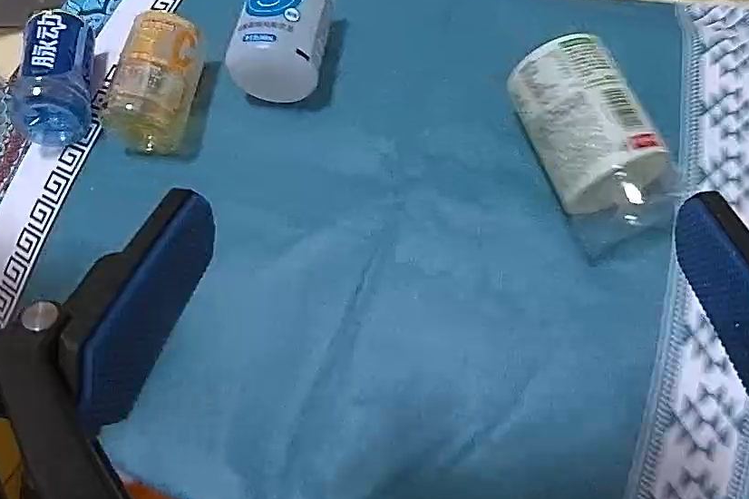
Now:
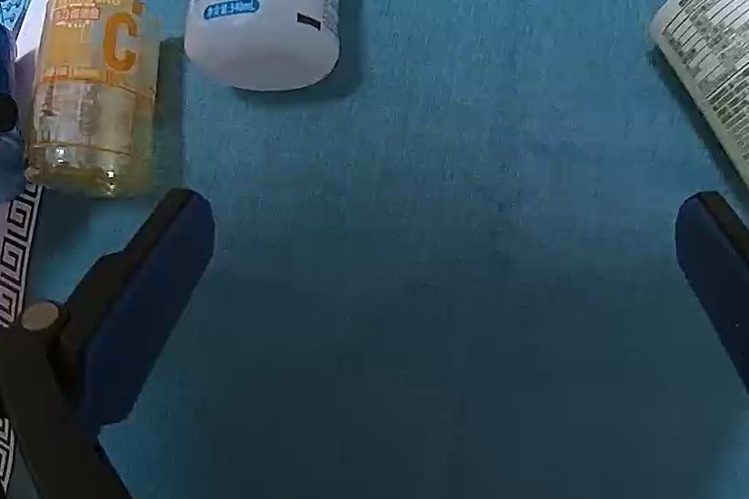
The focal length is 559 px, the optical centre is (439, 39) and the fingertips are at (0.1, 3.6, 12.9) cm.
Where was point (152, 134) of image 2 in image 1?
[187, 116]
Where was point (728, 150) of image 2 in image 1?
[545, 165]
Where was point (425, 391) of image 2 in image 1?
[329, 299]
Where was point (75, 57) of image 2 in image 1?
[152, 50]
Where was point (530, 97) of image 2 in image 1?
[433, 126]
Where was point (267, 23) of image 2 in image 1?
[278, 50]
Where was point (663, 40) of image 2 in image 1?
[511, 96]
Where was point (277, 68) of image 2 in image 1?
[278, 82]
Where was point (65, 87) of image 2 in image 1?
[143, 65]
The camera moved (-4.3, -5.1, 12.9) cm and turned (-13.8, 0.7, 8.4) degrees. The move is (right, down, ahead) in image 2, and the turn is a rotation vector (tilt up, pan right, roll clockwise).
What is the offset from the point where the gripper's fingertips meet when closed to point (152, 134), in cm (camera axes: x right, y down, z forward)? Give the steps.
Match in image 1: (187, 116)
Lens distortion: noticeable, but triangulation still works here
Without the rotation = (187, 116) rotated by (13.8, -0.7, -8.4) degrees = (186, 18)
Disparity in y = 18 - 134 = -116 px
Pixels from centre = 18 - 39 = -21 px
Depth = (focal length * move down - pixels from centre * move ahead) / disparity = (559 * (-5.1) - (-21) * 12.9) / (-116) = (-2850.9 - (-270.9)) / (-116) = -2580 / (-116) = 22.2 cm
Right of the camera: about -12.7 cm
Down from the camera: about 4.2 cm
From the fingertips = (right, down, depth) - fingertips = (-12.7, 4.2, 22.2) - (0.1, 3.6, 12.9) = (-12.8, 0.6, 9.3) cm
Between the fingers? no
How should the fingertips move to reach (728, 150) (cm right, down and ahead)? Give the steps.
Match in image 1: (545, 165)
Lens distortion: too large to triangulate
Depth: about 17.9 cm
Right of the camera: about 10.4 cm
Down from the camera: about 4.0 cm
From the fingertips = (right, down, depth) - fingertips = (10.4, 4.0, 17.9) - (0.1, 3.6, 12.9) = (10.3, 0.4, 5.0) cm
Between the fingers? no
